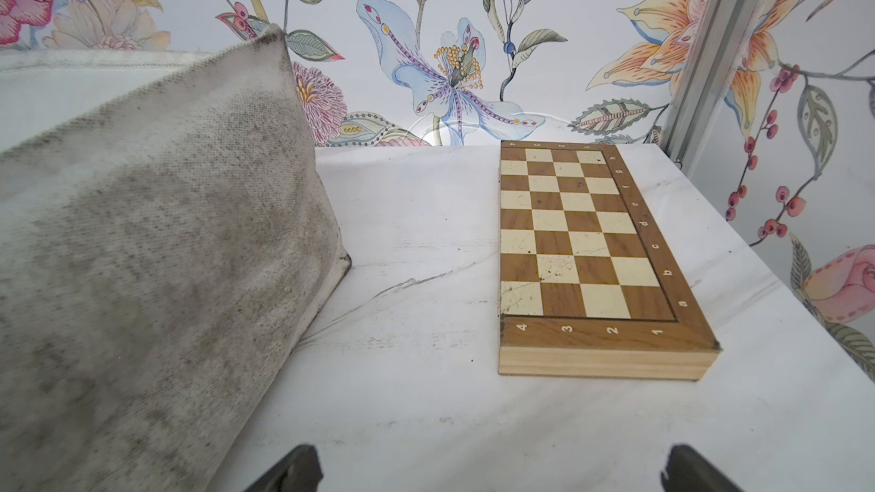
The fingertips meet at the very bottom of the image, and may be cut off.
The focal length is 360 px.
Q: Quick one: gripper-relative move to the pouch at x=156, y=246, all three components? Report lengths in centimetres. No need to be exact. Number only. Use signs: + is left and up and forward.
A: +12, +4, +5
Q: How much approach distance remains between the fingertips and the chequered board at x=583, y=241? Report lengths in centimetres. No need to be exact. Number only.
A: 17
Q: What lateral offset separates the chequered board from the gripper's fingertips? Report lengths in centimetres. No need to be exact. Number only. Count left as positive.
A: -6
